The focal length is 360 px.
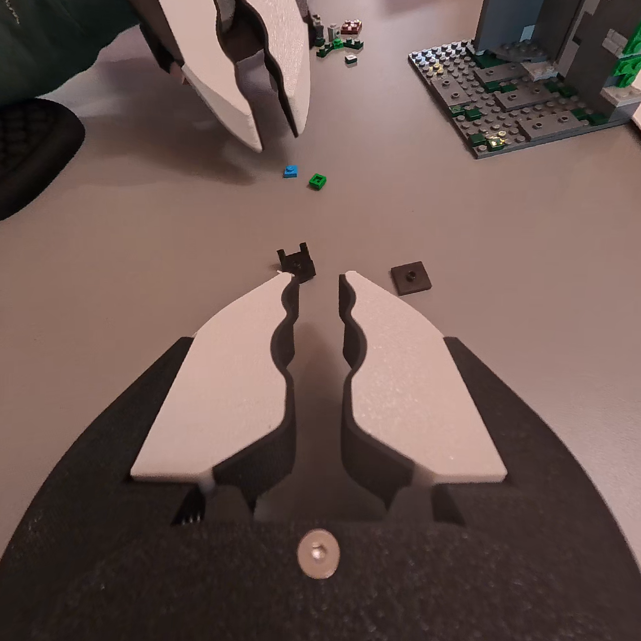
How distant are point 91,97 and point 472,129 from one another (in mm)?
315

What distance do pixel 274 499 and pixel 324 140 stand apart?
0.715ft

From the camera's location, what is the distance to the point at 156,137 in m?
0.267

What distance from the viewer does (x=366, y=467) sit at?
0.074 meters

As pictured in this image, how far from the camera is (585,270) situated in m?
0.176

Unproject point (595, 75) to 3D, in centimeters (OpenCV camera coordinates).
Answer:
(16.7, -14.9, 21.2)

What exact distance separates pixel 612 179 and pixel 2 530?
34.0cm

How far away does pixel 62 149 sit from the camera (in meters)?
0.257

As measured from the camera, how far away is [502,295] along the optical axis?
0.175 metres

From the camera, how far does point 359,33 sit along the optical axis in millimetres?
305

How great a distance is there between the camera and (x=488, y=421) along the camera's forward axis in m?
0.074

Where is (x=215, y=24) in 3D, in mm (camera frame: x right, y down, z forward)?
(-55, -156, 181)

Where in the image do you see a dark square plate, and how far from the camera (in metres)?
(411, 277), 0.183 metres

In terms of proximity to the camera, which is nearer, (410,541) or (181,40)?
(410,541)

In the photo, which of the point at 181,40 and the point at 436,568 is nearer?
the point at 436,568

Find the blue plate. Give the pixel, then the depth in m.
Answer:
(291, 171), 0.226 m

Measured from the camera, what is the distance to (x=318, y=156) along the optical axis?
236 millimetres

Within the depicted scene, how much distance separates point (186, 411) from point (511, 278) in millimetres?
165
